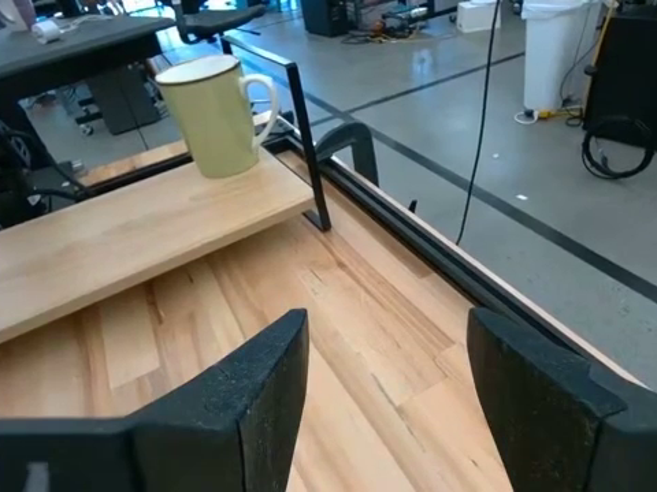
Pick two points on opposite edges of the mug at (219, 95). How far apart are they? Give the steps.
True size: about 12.7 cm
Opposite edges: (201, 58), (254, 163)
Size in the image = sqrt((254 - 201)^2 + (163 - 58)^2) = 118 px
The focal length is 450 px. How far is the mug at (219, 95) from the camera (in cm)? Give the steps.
Distance from the camera = focal length * true size / size in the image = 450 * 12.7 / 118 = 48.4 cm
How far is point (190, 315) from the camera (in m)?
0.418
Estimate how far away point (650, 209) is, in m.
1.734
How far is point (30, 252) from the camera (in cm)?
45.4
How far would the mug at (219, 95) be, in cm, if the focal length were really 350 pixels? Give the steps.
Distance from the camera = focal length * true size / size in the image = 350 * 12.7 / 118 = 37.7 cm
